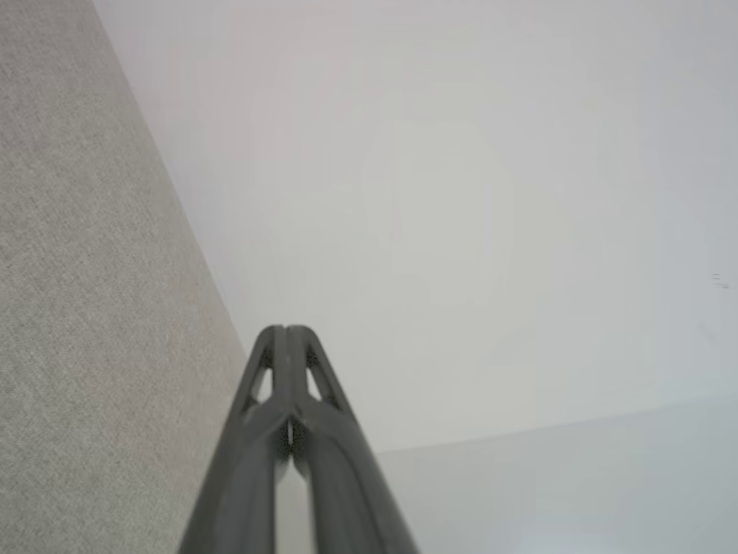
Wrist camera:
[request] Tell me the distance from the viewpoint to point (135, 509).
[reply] Around 219mm.
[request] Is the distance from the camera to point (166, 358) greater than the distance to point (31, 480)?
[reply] Yes.
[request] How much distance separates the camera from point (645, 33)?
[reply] Around 482mm.
